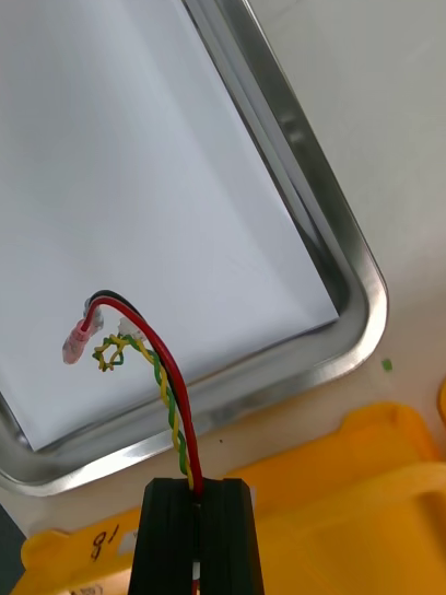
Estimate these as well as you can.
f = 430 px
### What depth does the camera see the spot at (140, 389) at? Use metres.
About 0.264 m.

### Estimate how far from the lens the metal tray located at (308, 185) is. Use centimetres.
About 19.7 cm.

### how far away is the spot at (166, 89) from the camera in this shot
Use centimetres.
About 21.4 cm.

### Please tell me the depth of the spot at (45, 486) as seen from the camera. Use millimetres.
About 259 mm.

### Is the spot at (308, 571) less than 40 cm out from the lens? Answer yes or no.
Yes.

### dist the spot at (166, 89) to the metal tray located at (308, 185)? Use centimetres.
About 8.9 cm.

